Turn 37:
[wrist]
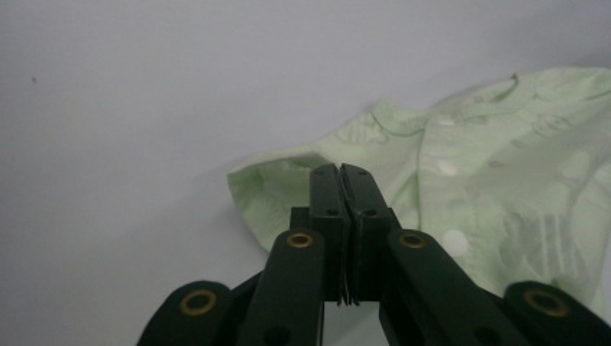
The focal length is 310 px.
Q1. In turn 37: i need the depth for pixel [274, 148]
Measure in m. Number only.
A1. 0.179

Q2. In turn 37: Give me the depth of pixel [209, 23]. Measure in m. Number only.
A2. 0.226

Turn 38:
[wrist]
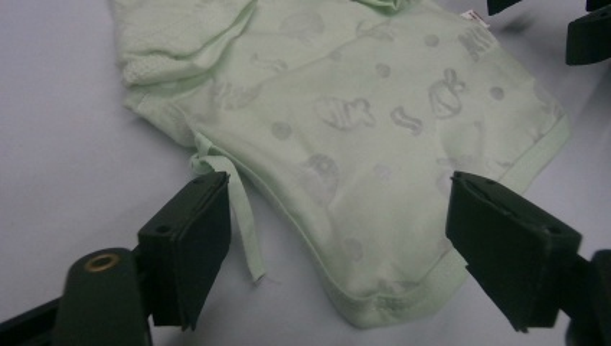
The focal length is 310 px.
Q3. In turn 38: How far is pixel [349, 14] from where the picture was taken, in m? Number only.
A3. 0.188

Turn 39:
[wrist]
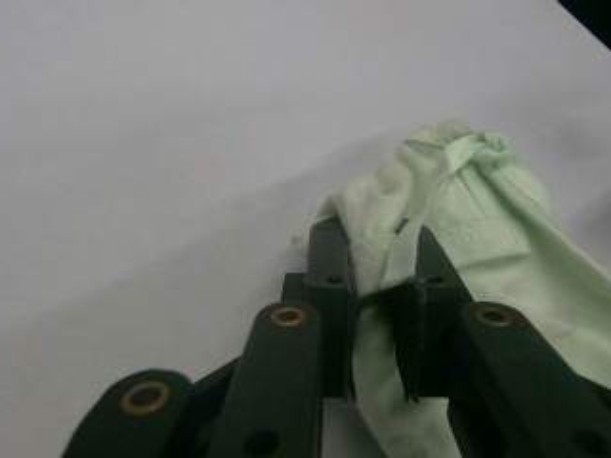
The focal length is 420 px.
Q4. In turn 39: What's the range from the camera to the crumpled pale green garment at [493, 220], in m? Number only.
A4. 0.095

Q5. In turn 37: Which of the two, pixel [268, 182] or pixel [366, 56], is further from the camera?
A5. pixel [366, 56]

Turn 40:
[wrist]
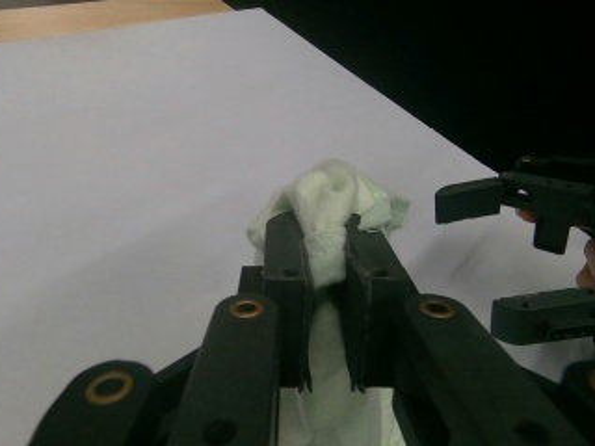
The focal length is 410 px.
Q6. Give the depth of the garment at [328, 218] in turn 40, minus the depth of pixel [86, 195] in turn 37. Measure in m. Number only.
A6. -0.044

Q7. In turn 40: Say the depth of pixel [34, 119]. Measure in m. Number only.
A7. 0.278

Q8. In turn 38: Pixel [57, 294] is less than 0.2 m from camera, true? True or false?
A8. True

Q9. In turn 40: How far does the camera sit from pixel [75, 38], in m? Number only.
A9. 0.356

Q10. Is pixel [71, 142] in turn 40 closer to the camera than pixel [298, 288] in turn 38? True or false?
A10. False

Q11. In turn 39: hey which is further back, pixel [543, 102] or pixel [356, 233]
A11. pixel [543, 102]

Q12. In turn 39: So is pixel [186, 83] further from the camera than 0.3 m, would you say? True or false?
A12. False

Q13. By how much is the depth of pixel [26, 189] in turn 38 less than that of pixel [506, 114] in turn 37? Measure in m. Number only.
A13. 0.116

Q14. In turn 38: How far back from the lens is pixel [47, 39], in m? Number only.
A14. 0.142

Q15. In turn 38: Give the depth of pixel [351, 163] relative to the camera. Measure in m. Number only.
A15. 0.135

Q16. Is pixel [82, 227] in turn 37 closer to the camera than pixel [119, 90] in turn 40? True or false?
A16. True

